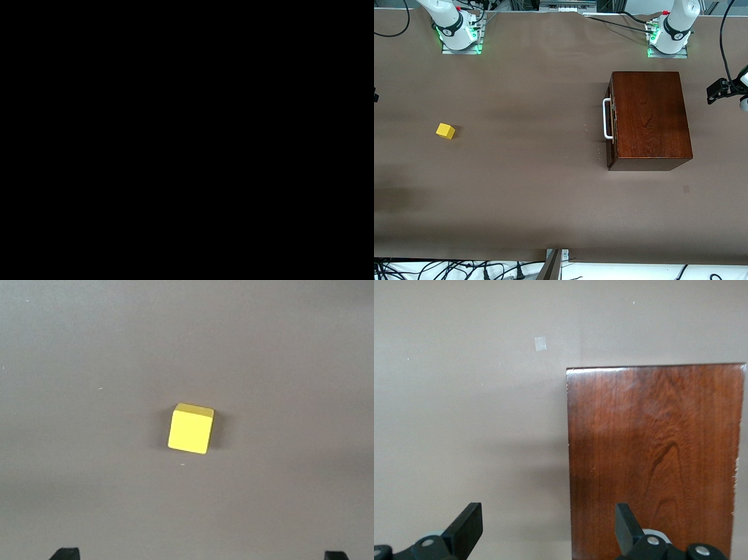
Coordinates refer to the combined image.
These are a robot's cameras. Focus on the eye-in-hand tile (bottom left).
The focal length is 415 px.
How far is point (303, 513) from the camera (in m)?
0.59
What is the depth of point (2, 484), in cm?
58.5
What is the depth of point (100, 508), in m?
0.59
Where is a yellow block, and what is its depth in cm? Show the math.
Location: (190, 428)
Endpoints: (187, 451), (195, 405)
Size in pixels = sqrt((195 - 187)^2 + (451 - 405)^2) = 47 px
Real size ≈ 6.0 cm
Distance from the camera = focal length * real size / size in pixels = 415 * 6.0 / 47 = 53.0 cm
